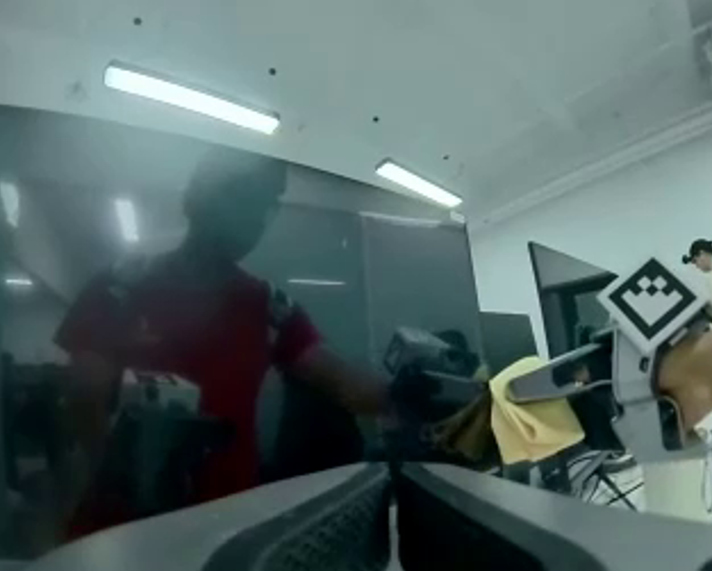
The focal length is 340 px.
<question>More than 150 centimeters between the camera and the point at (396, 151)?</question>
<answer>Yep</answer>
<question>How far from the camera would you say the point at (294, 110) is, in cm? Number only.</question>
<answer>294.2</answer>
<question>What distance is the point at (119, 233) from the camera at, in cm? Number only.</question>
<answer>19.5</answer>
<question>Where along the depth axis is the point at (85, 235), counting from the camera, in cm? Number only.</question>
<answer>18.3</answer>
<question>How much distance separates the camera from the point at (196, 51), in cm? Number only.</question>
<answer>223.9</answer>
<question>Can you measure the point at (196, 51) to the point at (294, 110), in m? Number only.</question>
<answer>0.989</answer>
